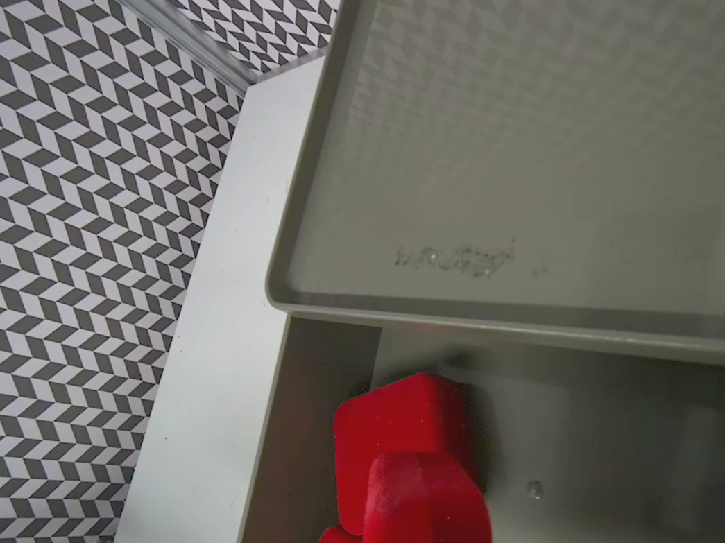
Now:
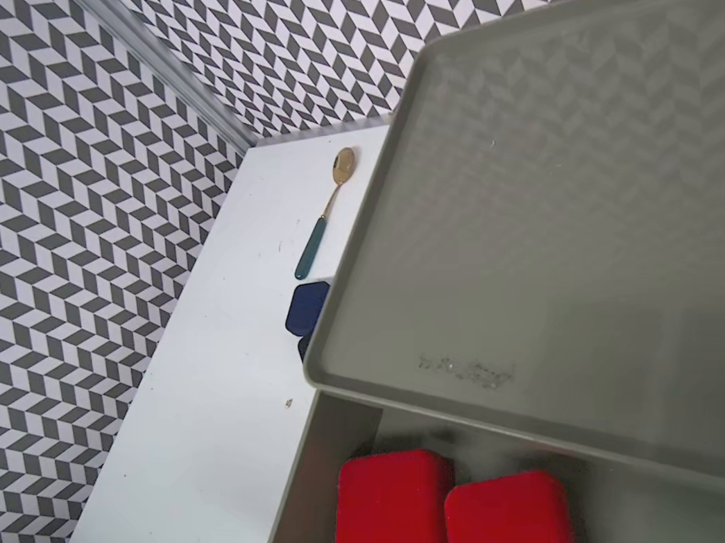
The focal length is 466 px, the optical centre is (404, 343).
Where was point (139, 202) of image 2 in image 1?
[144, 161]
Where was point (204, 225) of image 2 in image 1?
[213, 178]
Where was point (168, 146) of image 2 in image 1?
[165, 96]
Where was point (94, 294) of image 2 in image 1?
[113, 262]
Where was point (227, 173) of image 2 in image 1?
[230, 119]
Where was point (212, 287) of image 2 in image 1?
[226, 241]
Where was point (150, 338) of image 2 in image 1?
[175, 301]
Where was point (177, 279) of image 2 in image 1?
[194, 238]
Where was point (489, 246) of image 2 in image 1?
[479, 92]
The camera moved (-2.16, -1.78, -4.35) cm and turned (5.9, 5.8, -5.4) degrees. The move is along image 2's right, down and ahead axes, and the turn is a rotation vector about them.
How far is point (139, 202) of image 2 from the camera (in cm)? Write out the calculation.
In image 1: (144, 161)
Lens distortion: small, but non-square pixels can throw off triangulation
Depth by eye: about 68.1 cm
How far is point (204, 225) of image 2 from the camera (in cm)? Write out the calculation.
In image 1: (213, 178)
Lens distortion: small, but non-square pixels can throw off triangulation
Depth by eye: about 76.1 cm
